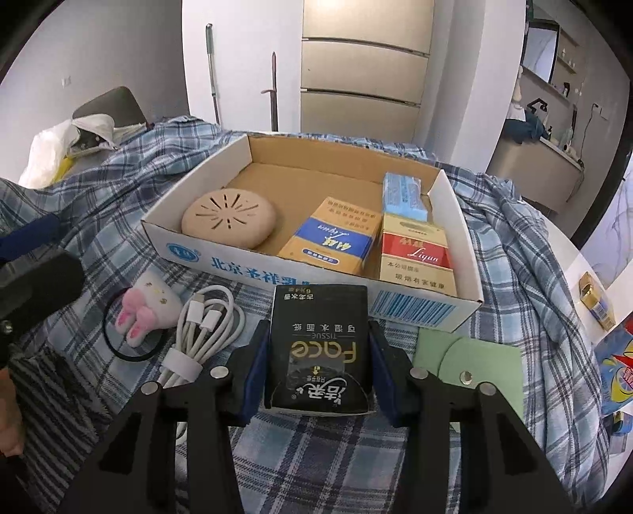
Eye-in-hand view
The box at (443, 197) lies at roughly twenty-two centimetres from the camera.
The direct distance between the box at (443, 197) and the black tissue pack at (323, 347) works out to twenty centimetres.
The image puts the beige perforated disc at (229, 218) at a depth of nineteen centimetres.
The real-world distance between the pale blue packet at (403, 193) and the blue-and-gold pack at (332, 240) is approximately nine centimetres.
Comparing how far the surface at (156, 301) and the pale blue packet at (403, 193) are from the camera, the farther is the pale blue packet at (403, 193).
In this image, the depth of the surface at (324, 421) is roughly eleven centimetres.
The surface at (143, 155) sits twenty-nine centimetres from the camera.
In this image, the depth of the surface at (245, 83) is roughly one hundred twenty centimetres.
